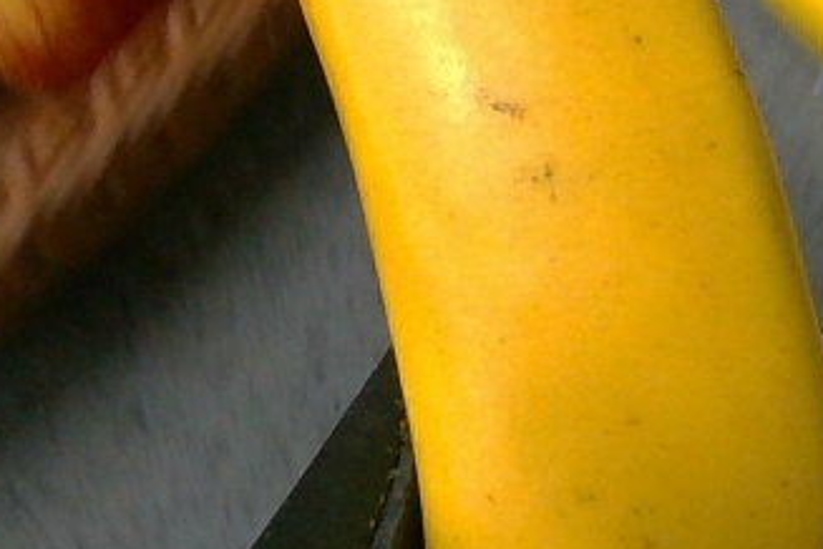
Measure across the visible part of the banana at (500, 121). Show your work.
True size ≈ 3.1 cm
Edge pixels: (354, 155), (739, 68)
Size in the image = √((739 - 354)² + (155 - 68)²) = 395 px
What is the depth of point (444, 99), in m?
0.075
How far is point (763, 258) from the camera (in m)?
0.074
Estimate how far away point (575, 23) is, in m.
0.075
